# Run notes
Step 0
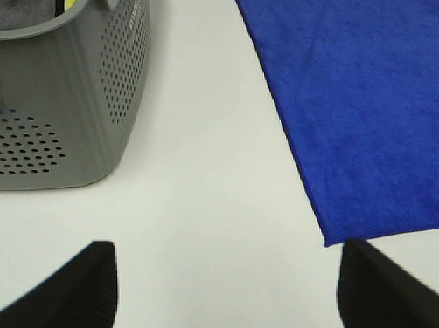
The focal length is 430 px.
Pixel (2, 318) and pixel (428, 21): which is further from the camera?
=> Pixel (428, 21)
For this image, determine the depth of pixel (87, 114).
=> 37.9 centimeters
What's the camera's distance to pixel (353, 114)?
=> 50.5 centimeters
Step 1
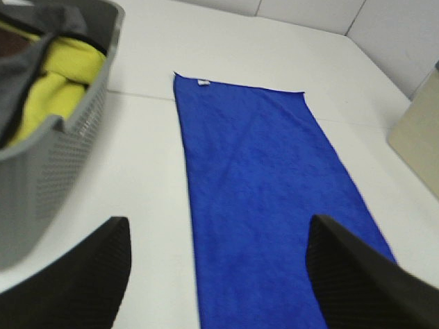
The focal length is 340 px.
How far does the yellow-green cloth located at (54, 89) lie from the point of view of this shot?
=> 42.8 centimeters
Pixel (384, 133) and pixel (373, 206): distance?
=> 27.3 centimeters
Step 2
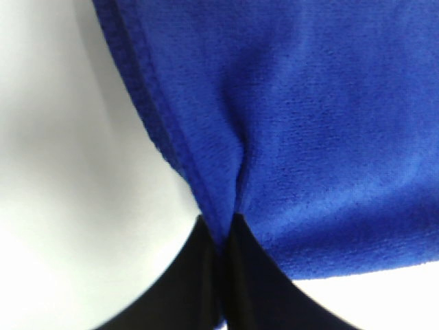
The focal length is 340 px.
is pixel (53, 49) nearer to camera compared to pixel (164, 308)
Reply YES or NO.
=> NO
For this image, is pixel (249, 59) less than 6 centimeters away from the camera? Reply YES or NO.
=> NO
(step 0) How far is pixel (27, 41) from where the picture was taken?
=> 30.4 centimeters
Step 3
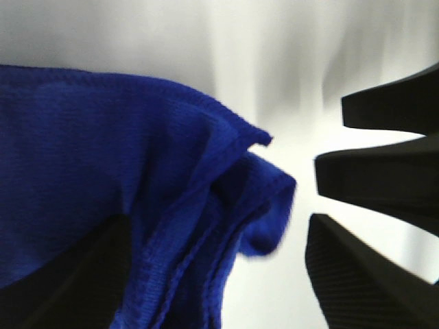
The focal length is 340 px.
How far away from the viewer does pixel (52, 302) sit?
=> 6.8 centimeters
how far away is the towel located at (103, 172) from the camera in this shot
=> 11.9 centimeters
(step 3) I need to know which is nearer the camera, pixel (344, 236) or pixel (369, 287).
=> Pixel (369, 287)
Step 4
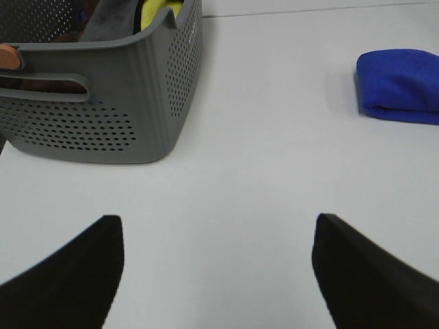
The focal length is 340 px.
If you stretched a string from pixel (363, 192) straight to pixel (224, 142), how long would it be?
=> 18.9 centimeters
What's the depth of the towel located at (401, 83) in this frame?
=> 46.3 centimeters
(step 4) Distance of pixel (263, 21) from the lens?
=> 67.2 centimeters
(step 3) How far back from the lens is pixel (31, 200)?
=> 11.0 centimeters
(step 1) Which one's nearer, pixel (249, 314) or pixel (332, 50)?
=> Pixel (249, 314)
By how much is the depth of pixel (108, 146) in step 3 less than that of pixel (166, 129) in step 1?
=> 49.7 centimeters
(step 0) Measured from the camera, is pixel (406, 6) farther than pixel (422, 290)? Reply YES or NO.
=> YES
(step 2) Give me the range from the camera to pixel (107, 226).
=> 15.0 centimeters
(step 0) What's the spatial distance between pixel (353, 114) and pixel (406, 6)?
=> 26.0 centimeters
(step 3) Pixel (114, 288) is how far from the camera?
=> 10.4 centimeters
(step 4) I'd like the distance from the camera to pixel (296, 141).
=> 47.0 centimeters
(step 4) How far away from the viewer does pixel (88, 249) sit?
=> 9.1 centimeters
